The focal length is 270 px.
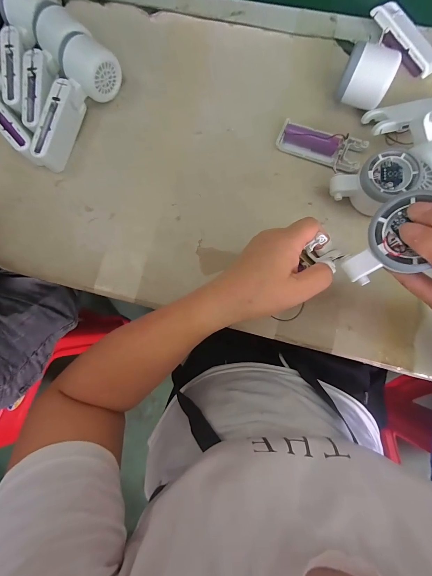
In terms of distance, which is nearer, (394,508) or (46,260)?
(394,508)

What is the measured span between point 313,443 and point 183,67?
1.545ft

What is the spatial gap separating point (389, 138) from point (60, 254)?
1.432 ft

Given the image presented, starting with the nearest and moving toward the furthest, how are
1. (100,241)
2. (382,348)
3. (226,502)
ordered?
1. (226,502)
2. (382,348)
3. (100,241)

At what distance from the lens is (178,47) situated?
0.37 metres

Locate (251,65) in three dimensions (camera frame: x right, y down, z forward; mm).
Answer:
(48, -300, 369)

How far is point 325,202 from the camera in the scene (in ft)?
1.12

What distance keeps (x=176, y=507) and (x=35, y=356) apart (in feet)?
1.54

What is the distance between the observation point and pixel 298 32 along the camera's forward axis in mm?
371

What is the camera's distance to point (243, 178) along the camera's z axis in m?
0.36

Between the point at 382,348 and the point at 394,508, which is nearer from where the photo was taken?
the point at 394,508

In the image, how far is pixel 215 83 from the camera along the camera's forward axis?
36.8cm

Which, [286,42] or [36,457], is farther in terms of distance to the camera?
[286,42]

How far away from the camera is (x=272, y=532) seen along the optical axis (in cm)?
18.1

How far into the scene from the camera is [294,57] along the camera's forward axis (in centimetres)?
36.6

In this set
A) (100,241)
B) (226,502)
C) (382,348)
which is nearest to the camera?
(226,502)

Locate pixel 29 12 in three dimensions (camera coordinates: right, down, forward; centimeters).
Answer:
(-23.7, -35.1, 34.8)

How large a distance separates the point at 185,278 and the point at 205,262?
1.26 inches

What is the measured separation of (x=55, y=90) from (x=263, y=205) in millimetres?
292

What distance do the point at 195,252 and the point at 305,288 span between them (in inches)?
6.24

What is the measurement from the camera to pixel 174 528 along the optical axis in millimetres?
179

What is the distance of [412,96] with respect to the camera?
1.186ft

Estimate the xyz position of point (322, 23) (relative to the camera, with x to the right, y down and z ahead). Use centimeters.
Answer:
(14.5, -35.9, 37.2)
